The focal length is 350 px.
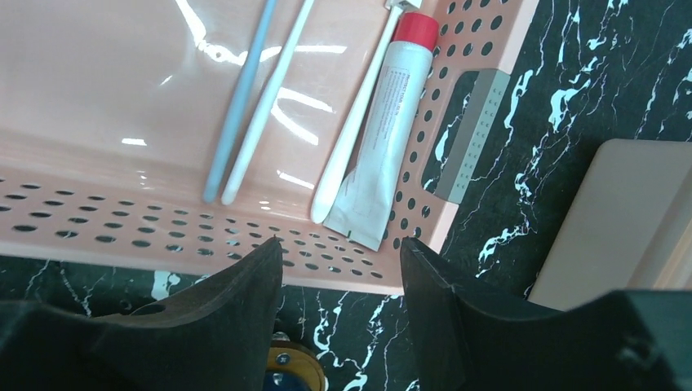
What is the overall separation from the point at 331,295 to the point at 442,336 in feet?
0.735

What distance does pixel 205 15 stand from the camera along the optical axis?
206 millimetres

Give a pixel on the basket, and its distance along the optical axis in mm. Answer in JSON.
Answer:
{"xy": [163, 224], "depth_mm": 194}

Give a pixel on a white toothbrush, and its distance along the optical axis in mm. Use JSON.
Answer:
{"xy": [352, 122], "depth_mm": 251}

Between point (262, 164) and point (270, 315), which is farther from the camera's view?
point (262, 164)

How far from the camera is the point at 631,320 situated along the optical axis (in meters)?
0.035

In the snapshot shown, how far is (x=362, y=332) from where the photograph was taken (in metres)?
0.328

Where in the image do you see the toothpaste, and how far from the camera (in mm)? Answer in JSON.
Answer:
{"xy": [382, 147], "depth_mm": 241}

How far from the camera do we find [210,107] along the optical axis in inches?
8.76

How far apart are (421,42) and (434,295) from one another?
0.612ft

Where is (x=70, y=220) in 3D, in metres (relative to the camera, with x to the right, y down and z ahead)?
(-0.131, 0.010, 0.166)

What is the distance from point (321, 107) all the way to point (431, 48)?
83 millimetres

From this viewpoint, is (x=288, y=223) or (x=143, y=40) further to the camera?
(x=288, y=223)

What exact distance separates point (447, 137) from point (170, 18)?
7.00 inches

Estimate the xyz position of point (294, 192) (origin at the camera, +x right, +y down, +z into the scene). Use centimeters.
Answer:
(-3.8, -0.5, 25.9)

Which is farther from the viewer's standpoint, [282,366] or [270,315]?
[282,366]

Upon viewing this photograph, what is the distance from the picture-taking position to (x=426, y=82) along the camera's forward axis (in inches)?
9.79

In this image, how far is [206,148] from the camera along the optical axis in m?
0.229

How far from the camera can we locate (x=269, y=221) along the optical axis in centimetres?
24.9

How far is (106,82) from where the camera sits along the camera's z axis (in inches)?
7.86
